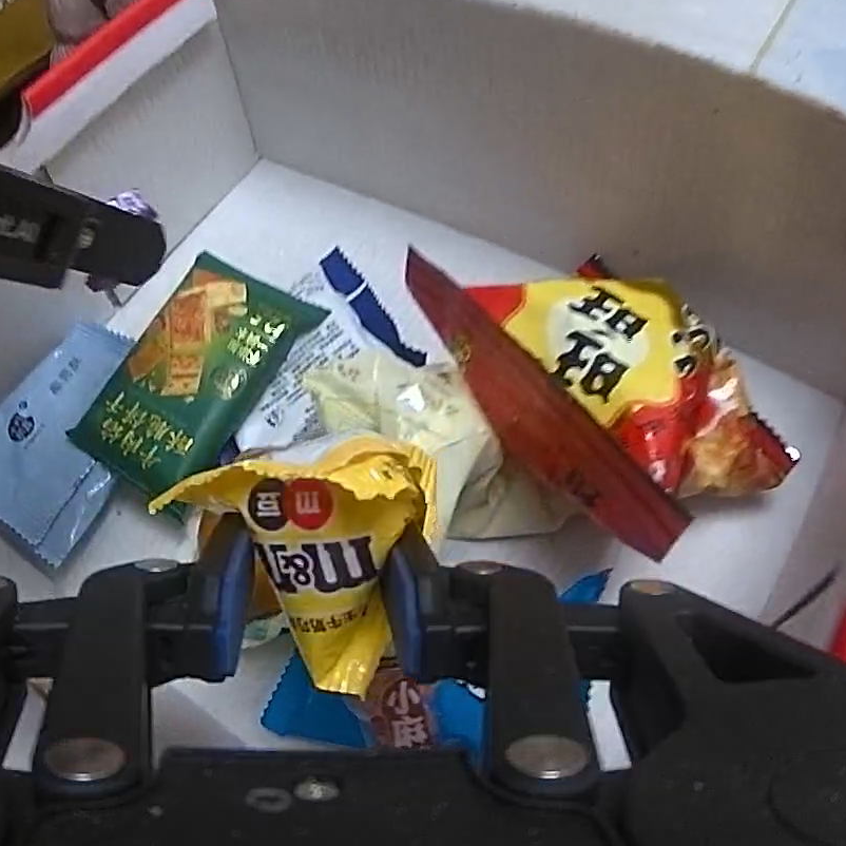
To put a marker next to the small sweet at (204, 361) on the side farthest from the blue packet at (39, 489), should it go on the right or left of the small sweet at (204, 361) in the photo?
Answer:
right
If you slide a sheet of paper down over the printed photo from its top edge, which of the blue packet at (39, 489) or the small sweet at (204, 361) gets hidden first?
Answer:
the small sweet
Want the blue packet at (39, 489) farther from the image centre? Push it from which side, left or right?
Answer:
right
